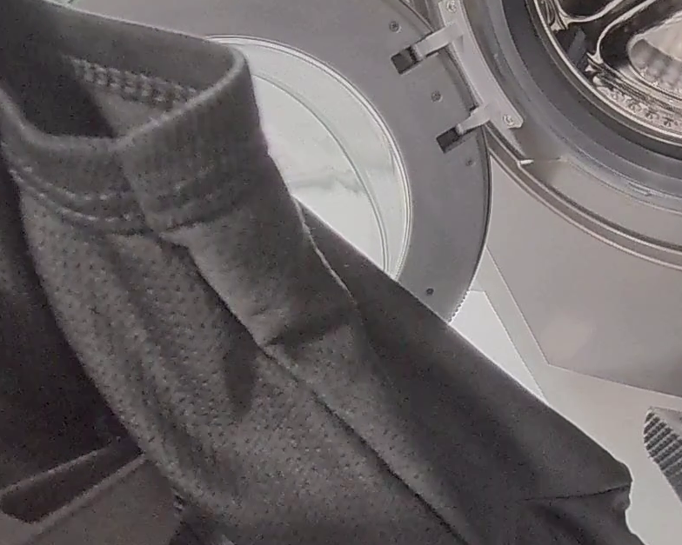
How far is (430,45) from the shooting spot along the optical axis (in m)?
0.33

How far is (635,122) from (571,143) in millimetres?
78

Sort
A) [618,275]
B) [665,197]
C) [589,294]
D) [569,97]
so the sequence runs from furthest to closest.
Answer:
[589,294] → [618,275] → [569,97] → [665,197]

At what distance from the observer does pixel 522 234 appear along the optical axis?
18.15 inches

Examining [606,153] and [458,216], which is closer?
[606,153]

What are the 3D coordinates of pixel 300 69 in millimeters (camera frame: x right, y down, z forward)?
(-35, -153, 324)

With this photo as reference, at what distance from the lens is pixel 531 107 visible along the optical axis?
0.34m

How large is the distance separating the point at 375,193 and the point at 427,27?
148 millimetres

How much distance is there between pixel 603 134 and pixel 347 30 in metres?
0.24

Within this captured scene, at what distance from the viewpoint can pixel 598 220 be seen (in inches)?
14.61

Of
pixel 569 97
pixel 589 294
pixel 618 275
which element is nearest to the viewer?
pixel 569 97

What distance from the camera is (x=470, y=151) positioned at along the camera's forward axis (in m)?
0.36

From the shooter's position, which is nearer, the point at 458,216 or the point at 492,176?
the point at 458,216

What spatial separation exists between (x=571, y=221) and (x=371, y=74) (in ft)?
0.77

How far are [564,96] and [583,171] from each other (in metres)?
0.07

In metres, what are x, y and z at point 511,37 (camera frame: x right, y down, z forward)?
(0.131, -0.183, 0.305)

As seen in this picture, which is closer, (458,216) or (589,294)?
(458,216)

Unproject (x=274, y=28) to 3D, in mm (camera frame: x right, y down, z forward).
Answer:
(-56, -183, 315)

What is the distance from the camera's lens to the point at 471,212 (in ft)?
1.27

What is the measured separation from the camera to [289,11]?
31.0cm

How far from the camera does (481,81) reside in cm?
36.0

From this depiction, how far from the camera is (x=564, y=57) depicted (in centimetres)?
35.3

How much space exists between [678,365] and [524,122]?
32.6 cm
